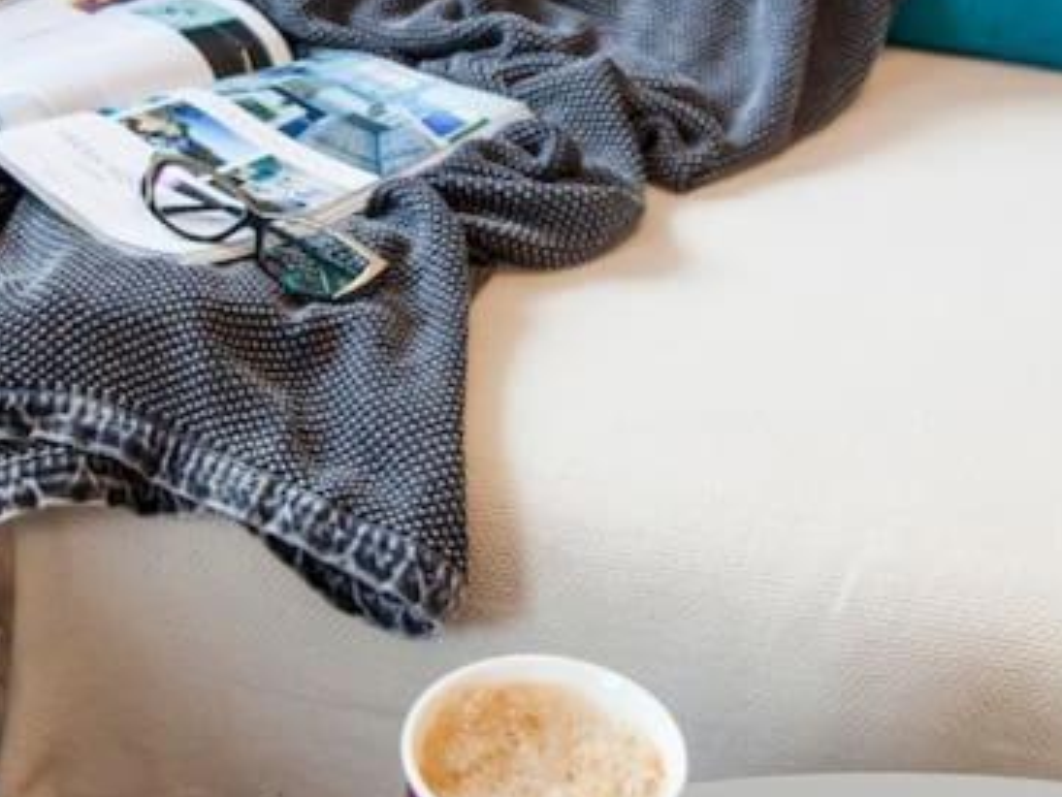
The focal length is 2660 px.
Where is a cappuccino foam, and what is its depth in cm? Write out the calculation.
Pixel: (539, 763)
Edges: (426, 737), (659, 789)
Apparent size = sqrt((659 - 426)^2 + (789 - 737)^2) = 239 px
Physical size ≈ 7.5 cm
Distance from the camera = focal length * physical size / apparent size = 2660 * 7.5 / 239 = 83.5 cm
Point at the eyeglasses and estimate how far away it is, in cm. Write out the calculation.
Pixel: (272, 234)
Edges: (146, 175), (370, 283)
Apparent size = sqrt((370 - 146)^2 + (283 - 175)^2) = 249 px
Physical size ≈ 11.4 cm
Distance from the camera = focal length * physical size / apparent size = 2660 * 11.4 / 249 = 121.8 cm
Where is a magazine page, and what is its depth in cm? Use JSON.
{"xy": [248, 146], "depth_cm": 129.7}
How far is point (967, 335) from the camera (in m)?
1.20
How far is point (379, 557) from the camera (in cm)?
106.1
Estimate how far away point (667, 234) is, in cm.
128.7
